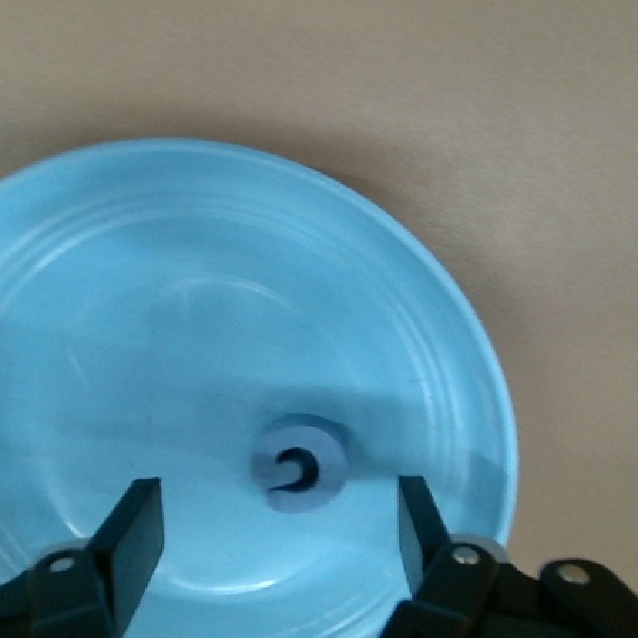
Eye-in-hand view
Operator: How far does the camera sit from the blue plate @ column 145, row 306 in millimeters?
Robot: Roughly 174 mm.
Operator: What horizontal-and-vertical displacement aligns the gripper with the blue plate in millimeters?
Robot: Move 43 mm left and 55 mm up.
